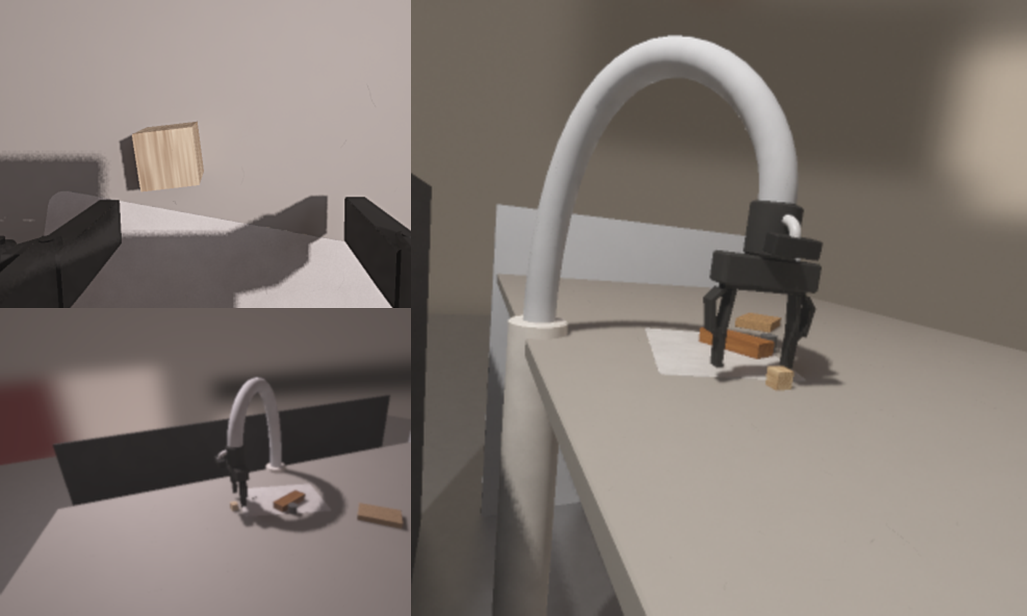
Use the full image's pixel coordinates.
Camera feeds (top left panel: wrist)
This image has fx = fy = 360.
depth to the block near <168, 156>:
15.0 cm
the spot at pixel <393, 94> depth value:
16.1 cm
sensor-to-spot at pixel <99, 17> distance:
16.5 cm
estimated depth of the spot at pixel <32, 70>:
17.2 cm
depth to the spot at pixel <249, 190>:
17.5 cm
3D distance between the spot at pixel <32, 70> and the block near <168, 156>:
7.9 cm
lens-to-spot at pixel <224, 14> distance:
16.0 cm
